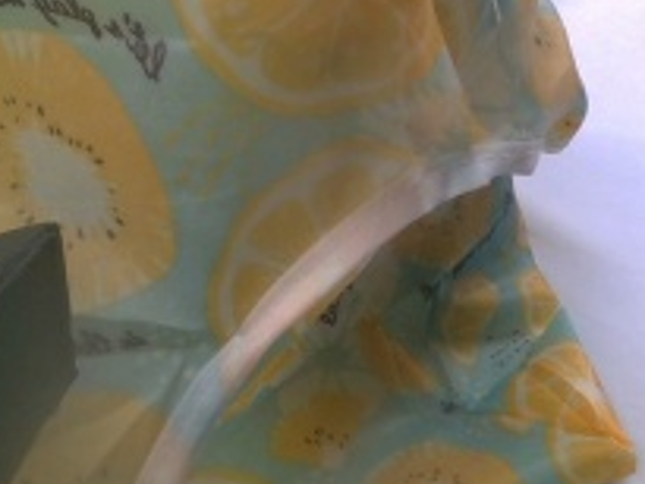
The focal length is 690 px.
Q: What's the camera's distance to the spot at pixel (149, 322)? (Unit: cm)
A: Around 13.2 cm.
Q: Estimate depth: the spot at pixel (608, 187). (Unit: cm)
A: Around 28.6 cm.
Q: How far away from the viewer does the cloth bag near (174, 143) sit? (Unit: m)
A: Around 0.117 m.
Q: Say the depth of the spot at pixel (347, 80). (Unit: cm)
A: Around 11.9 cm.
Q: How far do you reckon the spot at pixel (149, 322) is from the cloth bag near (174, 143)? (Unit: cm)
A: Around 3.6 cm.
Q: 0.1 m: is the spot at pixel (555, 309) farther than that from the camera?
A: Yes.
